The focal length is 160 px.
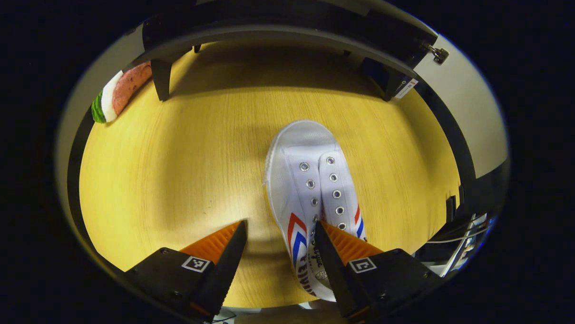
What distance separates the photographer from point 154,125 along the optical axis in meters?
0.16

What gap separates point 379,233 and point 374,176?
0.10m

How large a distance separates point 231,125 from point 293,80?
0.15 metres

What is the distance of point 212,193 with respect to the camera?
0.497 feet

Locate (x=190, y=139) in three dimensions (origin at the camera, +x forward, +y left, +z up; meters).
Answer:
(0.167, 0.126, 0.033)

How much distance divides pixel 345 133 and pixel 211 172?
192 millimetres

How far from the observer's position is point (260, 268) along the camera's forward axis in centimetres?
13.1

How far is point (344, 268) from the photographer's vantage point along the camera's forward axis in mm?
71

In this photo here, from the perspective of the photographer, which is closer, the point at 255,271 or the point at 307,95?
the point at 255,271

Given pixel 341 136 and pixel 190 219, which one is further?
pixel 341 136

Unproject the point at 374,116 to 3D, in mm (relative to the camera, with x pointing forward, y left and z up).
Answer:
(242, -164, 98)

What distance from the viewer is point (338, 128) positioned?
0.699ft

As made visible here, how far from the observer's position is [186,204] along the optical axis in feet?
0.46

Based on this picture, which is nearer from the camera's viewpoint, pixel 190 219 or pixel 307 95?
pixel 190 219

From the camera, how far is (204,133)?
0.17 metres

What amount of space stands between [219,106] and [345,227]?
238 mm

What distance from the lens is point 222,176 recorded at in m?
0.16

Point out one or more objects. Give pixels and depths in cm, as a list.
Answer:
- wooden floor (177, 156): 15.7 cm
